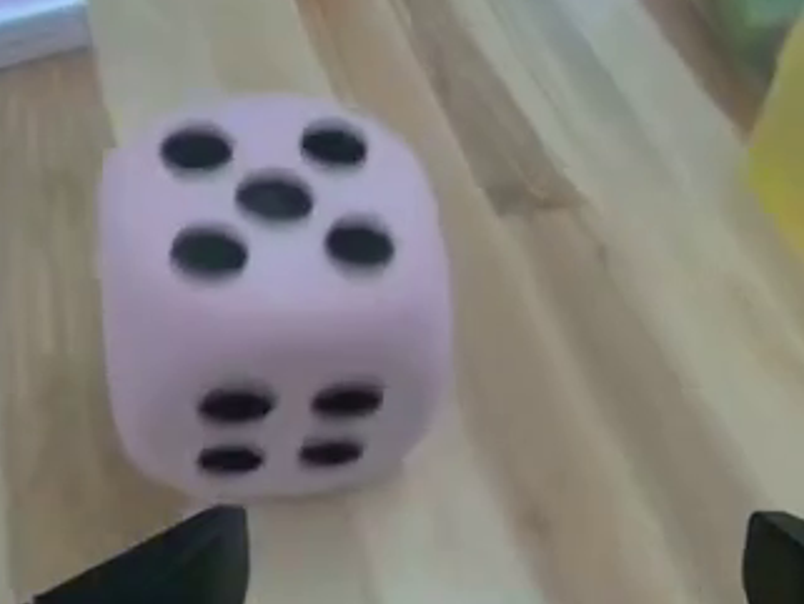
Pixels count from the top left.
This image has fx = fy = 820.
Compute the left/right, up/down and forward/back components of the move to the pink die located at (276, 281), in the hand frame.
Answer: The pink die located at (276, 281) is 0.042m to the left, 0.018m up and 0.076m forward.
